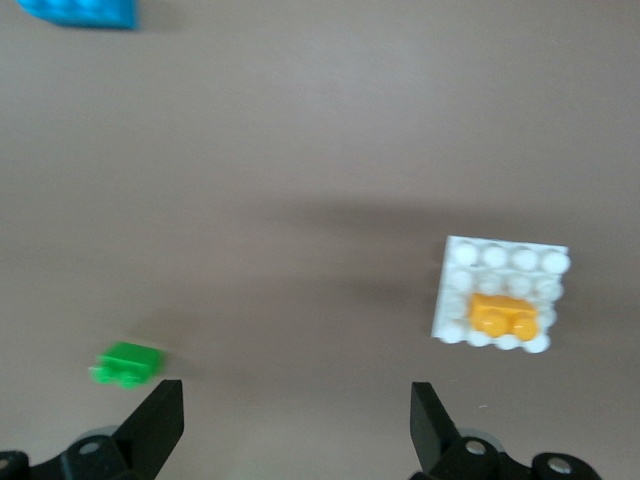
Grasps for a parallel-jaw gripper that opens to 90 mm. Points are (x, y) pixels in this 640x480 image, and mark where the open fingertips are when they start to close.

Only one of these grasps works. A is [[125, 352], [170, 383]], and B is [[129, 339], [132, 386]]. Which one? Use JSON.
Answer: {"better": "B", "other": "finger_hits_object"}

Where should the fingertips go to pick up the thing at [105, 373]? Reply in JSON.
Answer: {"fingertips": [[105, 343], [152, 382]]}

